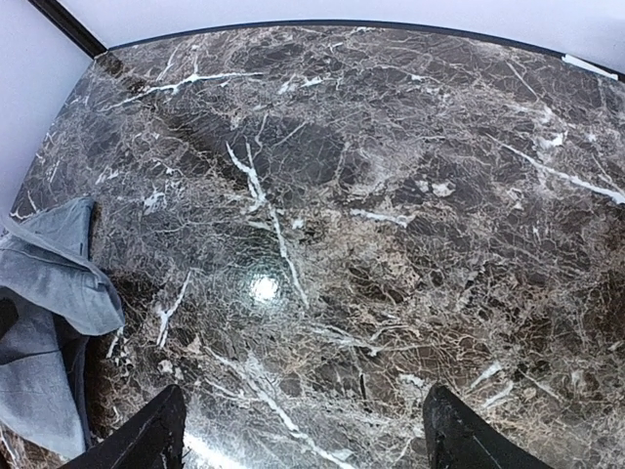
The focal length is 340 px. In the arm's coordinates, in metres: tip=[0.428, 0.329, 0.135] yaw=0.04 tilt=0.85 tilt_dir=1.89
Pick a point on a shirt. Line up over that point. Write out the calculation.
Shirt: at (44, 293)
Going straight down, the gripper lands at: (360, 377)
Offset right in the image: about -0.209 m
Offset up in the image: about 0.043 m
Image right, in the arm's axes = (cos(yaw), sin(yaw)) = (cos(0.04), sin(0.04)) = (0.999, 0.040)
Image up, in the arm's axes = (-sin(yaw), cos(yaw)) = (-0.040, 0.999)
Move = offset right * image right + offset up * image up = -0.209 * (0.999, 0.040) + 0.043 * (-0.040, 0.999) = (-0.211, 0.035) m
Goal = tip + move = (0.428, 0.329) + (-0.211, 0.035) = (0.217, 0.364) m
Distance to move = sqrt((-0.211)^2 + 0.035^2) = 0.214 m
Lined up before the move (within 0.02 m)? 0.214 >= 0.02, so no
